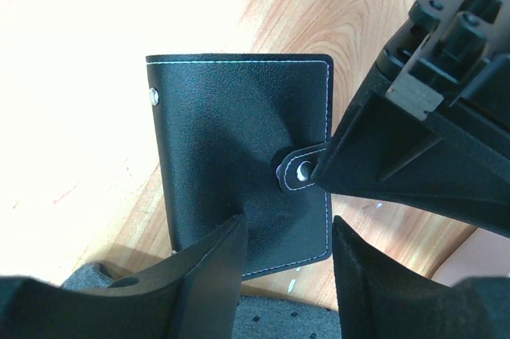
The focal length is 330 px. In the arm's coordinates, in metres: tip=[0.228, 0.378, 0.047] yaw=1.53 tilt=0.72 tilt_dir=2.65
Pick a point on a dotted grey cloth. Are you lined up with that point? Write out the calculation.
Dotted grey cloth: at (285, 331)
Where the gripper would land if lowered straight down: (279, 214)
Offset right in the image: about 0.006 m
Offset up in the image: about -0.079 m
Image right, in the arm's axes = (cos(yaw), sin(yaw)) = (cos(1.53), sin(1.53)) = (0.041, 0.999)
Image up, in the arm's axes = (-sin(yaw), cos(yaw)) = (-0.999, 0.041)
Move = offset right * image right + offset up * image up = 0.006 * (0.041, 0.999) + (-0.079) * (-0.999, 0.041) = (0.079, 0.003) m
Goal = tip + move = (0.228, 0.378) + (0.079, 0.003) = (0.307, 0.381) m
Length of the move = sqrt(0.079^2 + 0.003^2) = 0.079 m
Lined up (within 0.02 m)? 0.079 >= 0.02, so no
